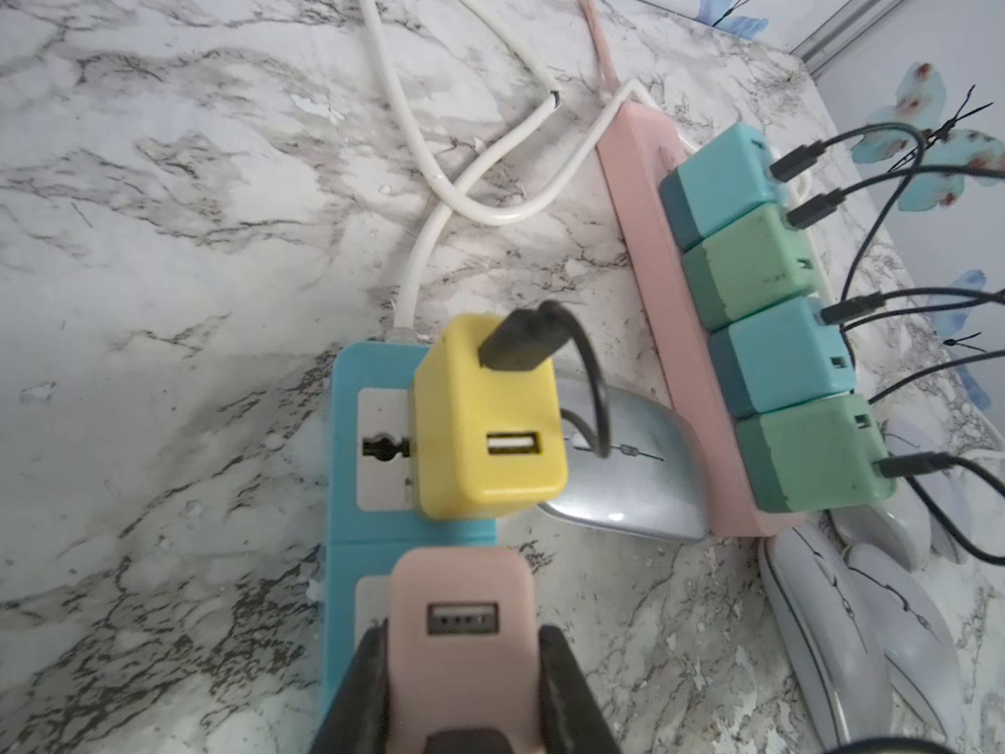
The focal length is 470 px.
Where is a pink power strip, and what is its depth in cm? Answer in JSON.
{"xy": [638, 145], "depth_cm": 26.5}
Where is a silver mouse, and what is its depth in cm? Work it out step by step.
Pixel: (836, 653)
Endpoints: (786, 650), (869, 620)
Apparent span = √((869 - 786)² + (650 - 620)²) = 88 px
Real span ≈ 4.6 cm
Depth = focal length · real span / apparent span = 470 · 4.6 / 88 = 24.6 cm
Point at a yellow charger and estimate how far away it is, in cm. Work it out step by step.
Pixel: (488, 442)
Endpoints: (490, 315), (521, 509)
Apparent span = √((521 - 490)² + (509 - 315)²) = 196 px
Real span ≈ 4.5 cm
Depth = focal length · real span / apparent span = 470 · 4.5 / 196 = 10.8 cm
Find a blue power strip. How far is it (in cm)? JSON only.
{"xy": [371, 538], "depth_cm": 12.9}
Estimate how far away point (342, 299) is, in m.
0.182
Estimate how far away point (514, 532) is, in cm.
18.9
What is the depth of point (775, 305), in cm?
20.9
